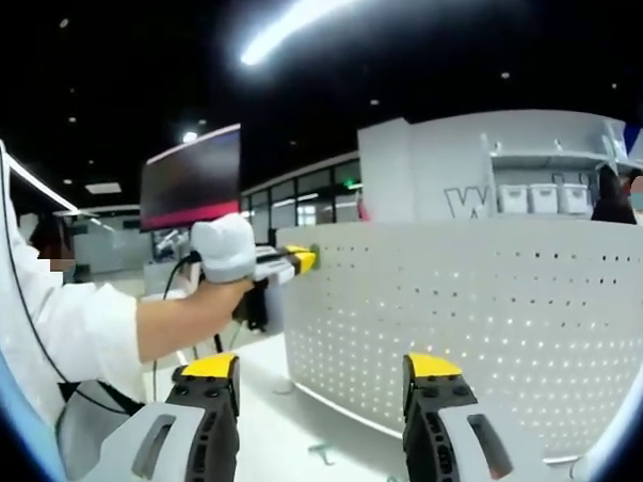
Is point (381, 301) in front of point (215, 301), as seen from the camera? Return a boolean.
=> false
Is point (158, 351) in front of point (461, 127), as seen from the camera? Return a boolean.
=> true
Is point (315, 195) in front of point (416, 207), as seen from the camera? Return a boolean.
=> false
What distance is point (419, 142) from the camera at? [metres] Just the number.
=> 2.57
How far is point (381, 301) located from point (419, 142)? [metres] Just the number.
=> 2.92
